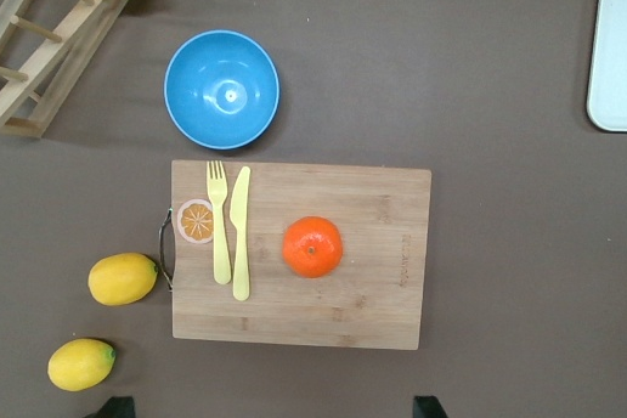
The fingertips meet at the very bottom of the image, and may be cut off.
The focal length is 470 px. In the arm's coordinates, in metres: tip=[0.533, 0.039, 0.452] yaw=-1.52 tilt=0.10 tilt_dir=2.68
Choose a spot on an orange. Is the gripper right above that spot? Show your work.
Orange: pixel (314, 241)
Spot straight below the gripper: (313, 220)
Gap right in the picture ≈ 0.001 m
Gap up in the picture ≈ -0.020 m
Picture right, in the arm's axes = (cos(yaw), sin(yaw)) = (cos(-1.52), sin(-1.52)) = (0.051, -0.999)
Picture up, in the arm's axes = (-sin(yaw), cos(yaw)) = (0.999, 0.051)
Move = gap right · picture right + gap up · picture up = 0.001 · (0.051, -0.999) + (-0.020) · (0.999, 0.051) = (-0.020, -0.002) m
New position = tip + move = (0.533, 0.039) + (-0.020, -0.002) = (0.513, 0.037) m
Length of the move = √((-0.020)² + (-0.002)²) = 0.02010 m
Lined up (within 0.02 m)? 0.02010 ≥ 0.02, so no
